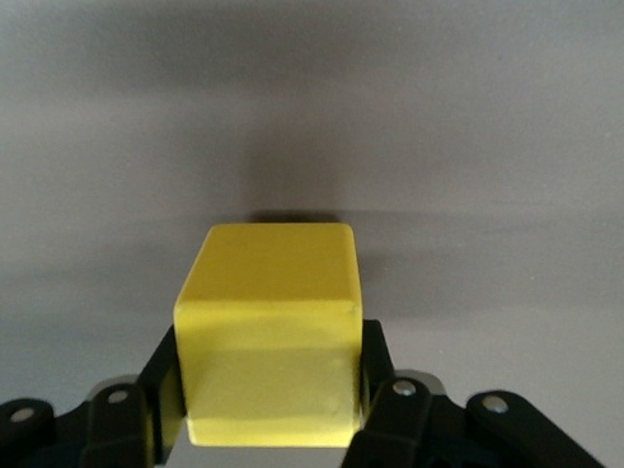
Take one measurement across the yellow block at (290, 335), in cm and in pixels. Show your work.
Physical span: about 5.0 cm
Opposite edges: (177, 335), (361, 335)
Span in the image = 361 - 177 = 184 px
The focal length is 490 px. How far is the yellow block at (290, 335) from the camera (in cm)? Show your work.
Depth = focal length * physical span / span in the image = 490 * 5.0 / 184 = 13.3 cm
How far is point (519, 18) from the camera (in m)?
0.160
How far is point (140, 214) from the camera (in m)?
0.198
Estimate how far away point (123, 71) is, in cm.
17.7
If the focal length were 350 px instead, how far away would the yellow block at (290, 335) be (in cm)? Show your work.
Depth = focal length * physical span / span in the image = 350 * 5.0 / 184 = 9.5 cm
